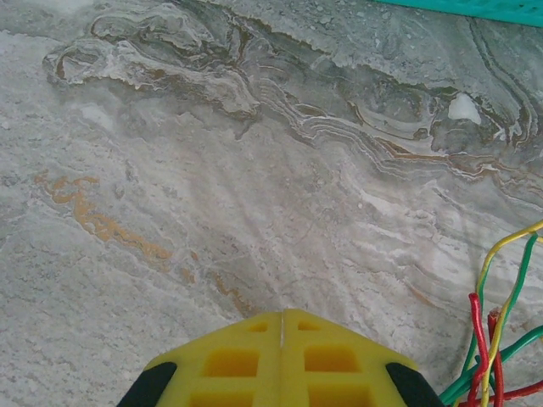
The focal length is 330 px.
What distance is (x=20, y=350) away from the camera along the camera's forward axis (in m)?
0.142

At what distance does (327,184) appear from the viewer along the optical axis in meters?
0.175

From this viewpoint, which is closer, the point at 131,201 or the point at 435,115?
the point at 131,201

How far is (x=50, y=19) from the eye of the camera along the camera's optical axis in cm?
16.3

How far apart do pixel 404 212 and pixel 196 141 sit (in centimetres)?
11.6

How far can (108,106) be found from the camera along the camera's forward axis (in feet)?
0.530

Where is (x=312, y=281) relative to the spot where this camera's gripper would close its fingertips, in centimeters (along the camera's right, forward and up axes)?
(1.7, 7.4, -0.4)

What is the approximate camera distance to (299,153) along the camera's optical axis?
0.573ft

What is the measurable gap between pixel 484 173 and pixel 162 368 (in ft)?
0.654

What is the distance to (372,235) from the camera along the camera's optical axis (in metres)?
0.175

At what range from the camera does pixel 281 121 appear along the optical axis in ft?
0.575

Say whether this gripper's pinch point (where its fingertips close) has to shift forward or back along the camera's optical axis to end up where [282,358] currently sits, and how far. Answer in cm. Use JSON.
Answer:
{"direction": "back", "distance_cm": 2.8}

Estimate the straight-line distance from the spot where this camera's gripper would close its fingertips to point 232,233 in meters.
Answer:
0.077

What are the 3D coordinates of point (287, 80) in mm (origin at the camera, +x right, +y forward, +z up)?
(6, 179, 67)

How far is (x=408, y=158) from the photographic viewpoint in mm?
185

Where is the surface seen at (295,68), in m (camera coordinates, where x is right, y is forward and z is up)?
(0.011, 0.181, 0.074)

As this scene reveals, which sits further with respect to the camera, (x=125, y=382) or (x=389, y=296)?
(x=389, y=296)

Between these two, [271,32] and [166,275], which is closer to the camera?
[166,275]

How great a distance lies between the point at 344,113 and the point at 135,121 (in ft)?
0.356

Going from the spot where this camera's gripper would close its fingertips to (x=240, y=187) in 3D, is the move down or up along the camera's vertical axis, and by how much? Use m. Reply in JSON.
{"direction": "up", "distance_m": 0.043}

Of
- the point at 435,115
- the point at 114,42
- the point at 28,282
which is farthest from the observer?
the point at 435,115

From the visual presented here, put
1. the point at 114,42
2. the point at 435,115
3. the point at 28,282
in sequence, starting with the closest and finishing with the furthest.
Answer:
the point at 28,282 < the point at 114,42 < the point at 435,115

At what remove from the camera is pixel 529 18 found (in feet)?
0.660

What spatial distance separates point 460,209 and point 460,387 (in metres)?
0.092

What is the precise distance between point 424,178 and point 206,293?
0.432 ft

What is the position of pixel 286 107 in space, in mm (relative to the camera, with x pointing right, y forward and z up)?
(6, 177, 51)

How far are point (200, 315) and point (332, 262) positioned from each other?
2.73 inches
